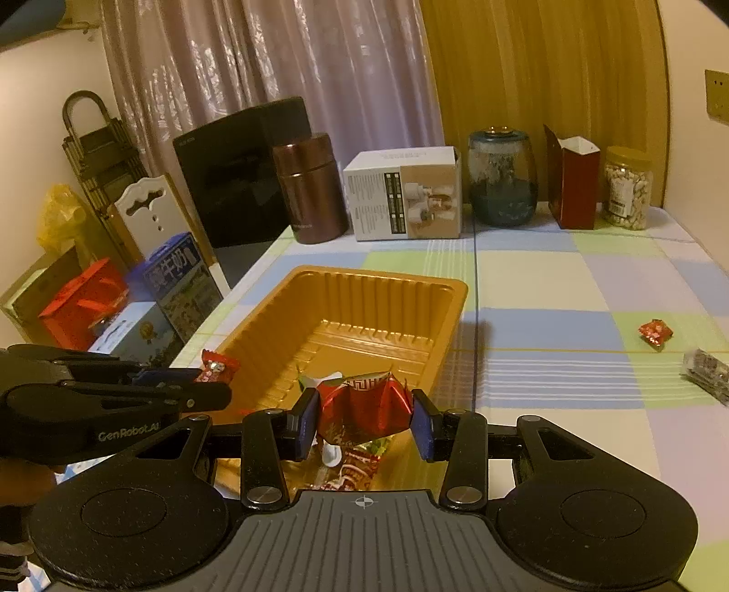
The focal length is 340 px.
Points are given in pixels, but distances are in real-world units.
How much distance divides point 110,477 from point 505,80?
0.707 m

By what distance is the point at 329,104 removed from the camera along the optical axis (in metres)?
1.317

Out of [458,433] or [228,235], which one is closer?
[458,433]

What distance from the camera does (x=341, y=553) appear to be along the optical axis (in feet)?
0.143

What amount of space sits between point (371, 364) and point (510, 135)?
1.405ft

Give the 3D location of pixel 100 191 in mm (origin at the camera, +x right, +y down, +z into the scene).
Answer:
(-1562, -739, 1481)

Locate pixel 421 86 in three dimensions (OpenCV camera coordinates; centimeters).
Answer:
(24.6, -95.7, 117.3)

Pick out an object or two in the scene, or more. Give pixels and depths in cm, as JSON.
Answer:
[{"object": "worktop", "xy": [570, 283], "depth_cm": 39.5}, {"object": "red foil snack", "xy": [364, 402], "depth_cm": 13.4}]

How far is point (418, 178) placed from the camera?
500 millimetres

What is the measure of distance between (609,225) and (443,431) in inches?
24.26

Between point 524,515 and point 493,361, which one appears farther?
point 493,361

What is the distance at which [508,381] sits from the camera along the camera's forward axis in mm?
304

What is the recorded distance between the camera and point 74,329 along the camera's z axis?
78.8cm

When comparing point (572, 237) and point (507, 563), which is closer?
point (507, 563)

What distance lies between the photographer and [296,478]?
26.1 cm

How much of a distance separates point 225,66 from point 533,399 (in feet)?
5.898

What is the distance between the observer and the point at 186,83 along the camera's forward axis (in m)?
1.308

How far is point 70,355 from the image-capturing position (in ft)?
0.496
